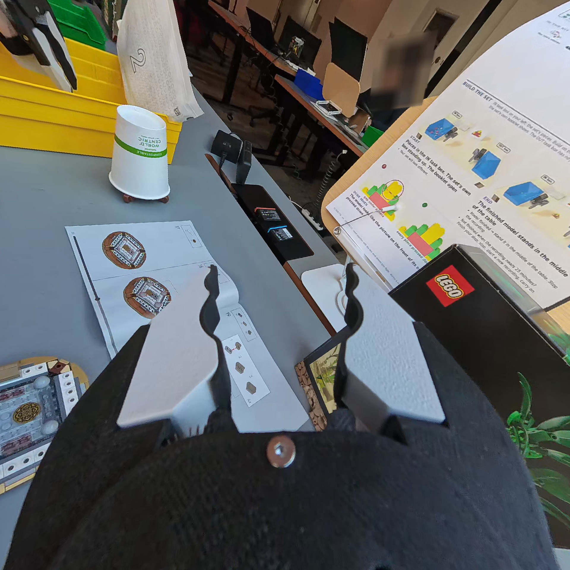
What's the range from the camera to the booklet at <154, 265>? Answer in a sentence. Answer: Relative to the camera, the booklet at <154, 265> sits at a depth of 35.6 cm.
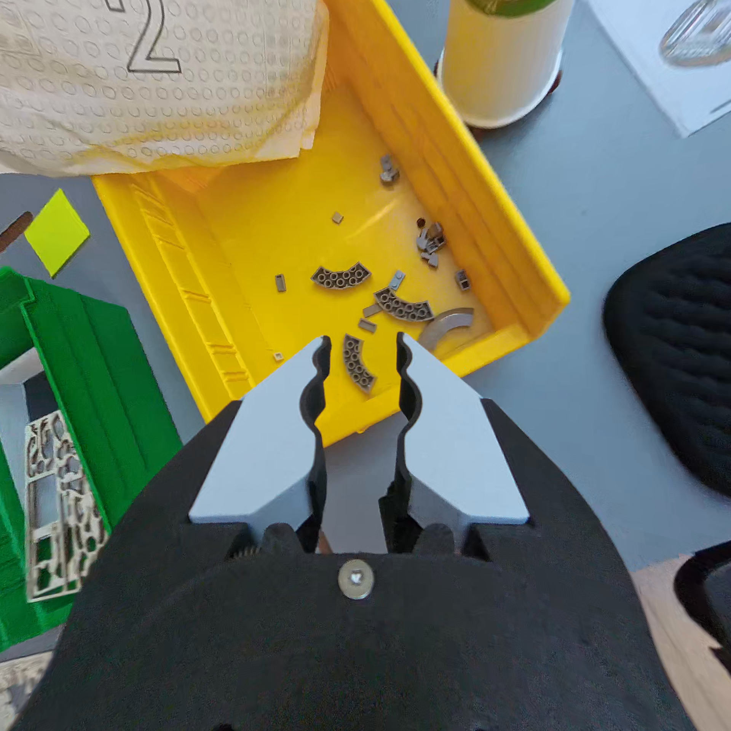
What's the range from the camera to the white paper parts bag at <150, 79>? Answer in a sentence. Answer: Relative to the camera, the white paper parts bag at <150, 79> sits at a depth of 17.7 cm.
